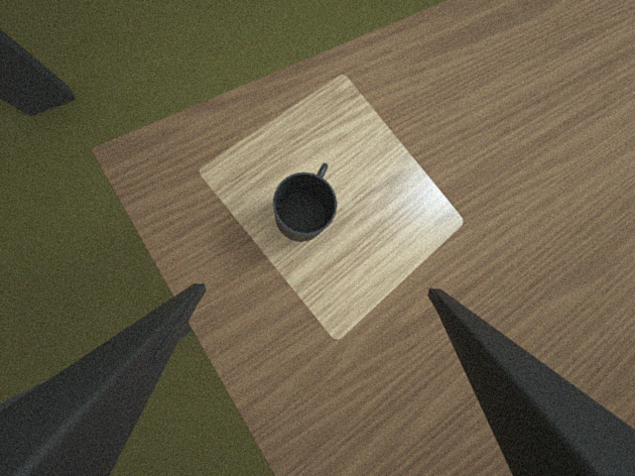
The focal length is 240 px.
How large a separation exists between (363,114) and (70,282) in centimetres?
150.1

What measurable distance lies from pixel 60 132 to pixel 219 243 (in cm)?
151.2

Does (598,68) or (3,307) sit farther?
(3,307)

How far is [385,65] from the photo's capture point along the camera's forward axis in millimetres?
466

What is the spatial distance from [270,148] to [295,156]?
45 mm

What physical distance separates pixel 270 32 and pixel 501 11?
4.476 feet

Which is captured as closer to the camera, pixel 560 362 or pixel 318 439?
pixel 318 439

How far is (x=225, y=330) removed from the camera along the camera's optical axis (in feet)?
1.206

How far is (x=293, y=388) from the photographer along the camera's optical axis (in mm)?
371

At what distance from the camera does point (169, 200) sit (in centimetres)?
37.9

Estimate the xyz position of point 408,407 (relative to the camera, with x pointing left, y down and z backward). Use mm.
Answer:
(-150, 280, -393)

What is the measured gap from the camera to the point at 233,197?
393 mm

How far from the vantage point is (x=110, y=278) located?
3.792 ft

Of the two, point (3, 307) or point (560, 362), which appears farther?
point (3, 307)

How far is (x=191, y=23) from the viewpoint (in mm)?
1372

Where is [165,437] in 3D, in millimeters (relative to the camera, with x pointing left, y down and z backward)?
(711, 933, -1108)

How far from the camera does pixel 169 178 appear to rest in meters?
0.383

